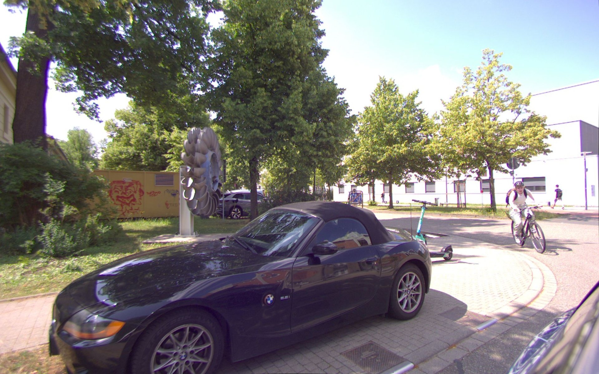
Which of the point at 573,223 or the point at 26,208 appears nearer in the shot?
the point at 26,208

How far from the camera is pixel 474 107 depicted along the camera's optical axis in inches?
652

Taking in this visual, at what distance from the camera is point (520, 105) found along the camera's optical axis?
55.1ft

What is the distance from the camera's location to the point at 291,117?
441 inches

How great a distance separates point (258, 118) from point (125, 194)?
32.8 ft

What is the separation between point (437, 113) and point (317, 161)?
39.7 feet

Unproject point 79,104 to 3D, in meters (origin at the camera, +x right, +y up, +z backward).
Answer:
(-11.48, 4.05, -16.47)

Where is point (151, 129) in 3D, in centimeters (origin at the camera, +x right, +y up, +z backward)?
(-1302, 467, -2796)

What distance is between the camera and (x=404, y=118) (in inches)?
813

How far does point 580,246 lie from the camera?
25.7 ft

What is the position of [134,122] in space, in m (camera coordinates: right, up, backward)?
(-14.77, 5.34, -28.37)

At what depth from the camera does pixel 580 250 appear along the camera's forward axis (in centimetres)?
722

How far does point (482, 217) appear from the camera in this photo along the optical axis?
51.6 feet

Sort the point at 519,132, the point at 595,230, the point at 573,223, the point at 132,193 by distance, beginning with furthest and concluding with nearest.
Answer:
the point at 132,193, the point at 519,132, the point at 573,223, the point at 595,230

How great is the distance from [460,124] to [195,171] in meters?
14.7

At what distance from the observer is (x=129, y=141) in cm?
2877

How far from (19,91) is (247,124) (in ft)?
26.8

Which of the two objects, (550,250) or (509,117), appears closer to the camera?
(550,250)

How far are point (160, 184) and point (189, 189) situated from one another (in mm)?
10507

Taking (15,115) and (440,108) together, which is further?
(440,108)

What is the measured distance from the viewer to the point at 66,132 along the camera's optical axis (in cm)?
7643

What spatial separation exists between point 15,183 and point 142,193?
10.3m

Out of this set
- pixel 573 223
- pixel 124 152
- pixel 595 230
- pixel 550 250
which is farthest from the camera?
pixel 124 152
